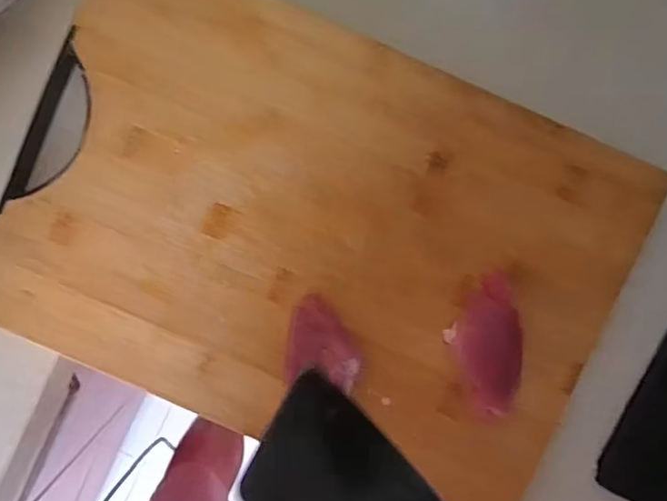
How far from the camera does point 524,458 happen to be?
1.232 ft

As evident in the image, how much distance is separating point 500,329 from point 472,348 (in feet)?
0.067

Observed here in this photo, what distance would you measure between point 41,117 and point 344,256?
21.2cm

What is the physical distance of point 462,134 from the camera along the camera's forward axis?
0.349 m

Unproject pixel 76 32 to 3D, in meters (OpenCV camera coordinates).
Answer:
(-0.157, -0.133, 0.337)

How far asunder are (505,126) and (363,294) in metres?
0.136

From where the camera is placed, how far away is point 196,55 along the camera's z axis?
1.106 ft

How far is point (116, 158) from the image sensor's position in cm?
34.6

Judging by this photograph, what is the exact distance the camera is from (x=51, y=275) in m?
0.350

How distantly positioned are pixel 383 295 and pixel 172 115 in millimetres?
173

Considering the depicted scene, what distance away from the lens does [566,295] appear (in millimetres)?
365

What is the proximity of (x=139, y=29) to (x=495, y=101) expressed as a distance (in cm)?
22.1

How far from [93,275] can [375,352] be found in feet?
0.607

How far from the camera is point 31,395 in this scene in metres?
0.376

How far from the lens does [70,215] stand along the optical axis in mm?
348

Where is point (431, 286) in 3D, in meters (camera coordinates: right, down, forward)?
(0.062, 0.023, 0.360)

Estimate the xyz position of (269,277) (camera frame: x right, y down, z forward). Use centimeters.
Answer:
(-4.1, 1.7, 35.7)

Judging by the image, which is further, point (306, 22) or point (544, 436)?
point (544, 436)

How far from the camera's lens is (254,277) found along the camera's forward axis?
1.172 ft

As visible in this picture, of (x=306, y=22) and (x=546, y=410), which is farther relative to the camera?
(x=546, y=410)
